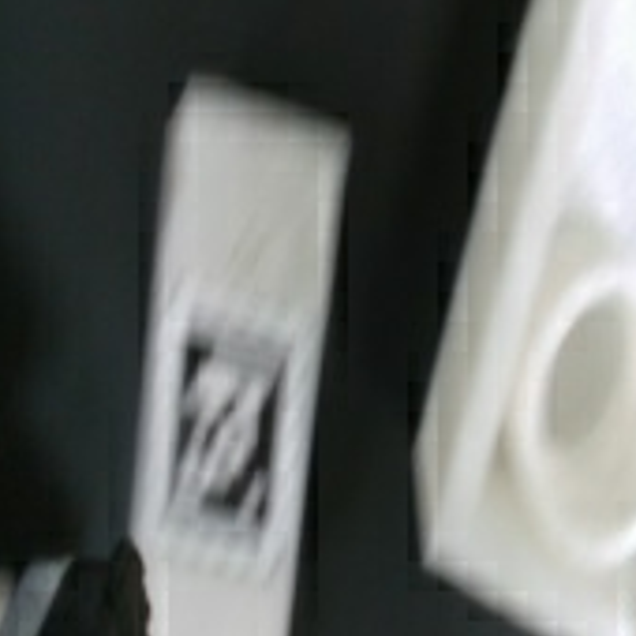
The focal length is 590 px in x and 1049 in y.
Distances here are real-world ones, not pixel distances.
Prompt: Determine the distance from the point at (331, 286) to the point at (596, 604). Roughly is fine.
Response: Estimated: 7 cm.

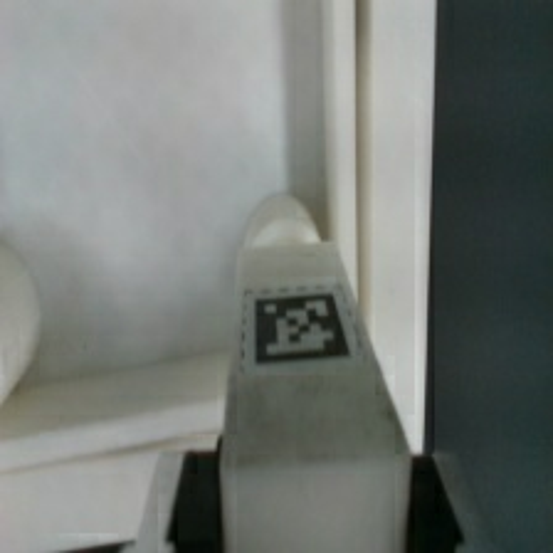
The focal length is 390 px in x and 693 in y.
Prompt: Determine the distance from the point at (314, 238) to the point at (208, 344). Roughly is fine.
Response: Estimated: 5 cm.

